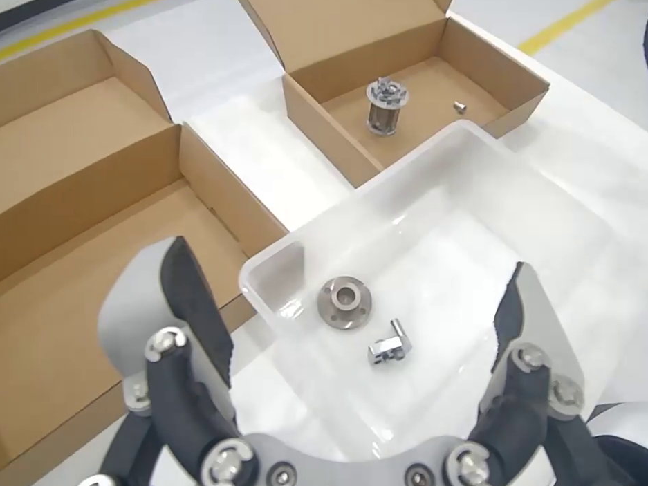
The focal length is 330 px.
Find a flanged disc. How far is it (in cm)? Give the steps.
Location: (346, 302)
Opposite edges: (317, 303), (371, 303)
Apparent span = 371 - 317 = 54 px
Physical span ≈ 5.7 cm
Distance = focal length · physical span / apparent span = 330 · 5.7 / 54 = 34.8 cm
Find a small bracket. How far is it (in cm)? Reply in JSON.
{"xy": [391, 348], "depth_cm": 31.4}
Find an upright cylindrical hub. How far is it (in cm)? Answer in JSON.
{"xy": [385, 107], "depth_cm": 41.9}
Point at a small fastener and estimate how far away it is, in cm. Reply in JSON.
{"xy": [460, 106], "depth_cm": 50.3}
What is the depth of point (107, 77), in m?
0.446
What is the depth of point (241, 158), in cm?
43.2
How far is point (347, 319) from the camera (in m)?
0.335
